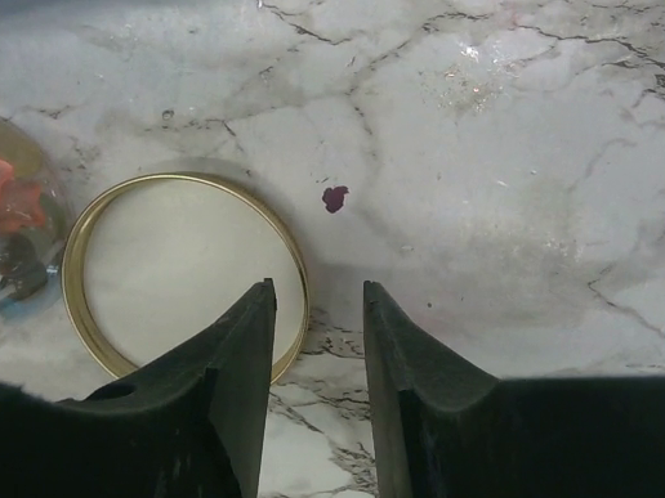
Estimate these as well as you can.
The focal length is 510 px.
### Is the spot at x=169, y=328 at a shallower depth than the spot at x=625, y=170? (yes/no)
no

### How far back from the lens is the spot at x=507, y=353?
177 millimetres

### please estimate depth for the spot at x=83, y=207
176 millimetres

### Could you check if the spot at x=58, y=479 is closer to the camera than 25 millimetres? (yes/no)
no

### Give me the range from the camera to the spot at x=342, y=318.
179 millimetres

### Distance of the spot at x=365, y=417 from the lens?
191 millimetres

